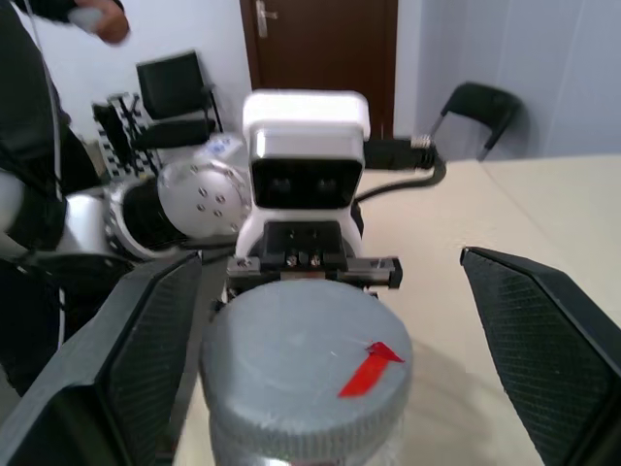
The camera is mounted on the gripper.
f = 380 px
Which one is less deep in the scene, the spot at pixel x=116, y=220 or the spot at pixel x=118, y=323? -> the spot at pixel x=118, y=323
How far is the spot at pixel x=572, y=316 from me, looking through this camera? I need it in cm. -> 6.5 cm
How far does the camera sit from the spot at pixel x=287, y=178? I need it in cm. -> 13.9 cm
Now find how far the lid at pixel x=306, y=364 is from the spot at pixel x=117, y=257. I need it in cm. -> 25.7 cm
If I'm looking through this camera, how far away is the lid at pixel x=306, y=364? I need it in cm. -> 7.7 cm
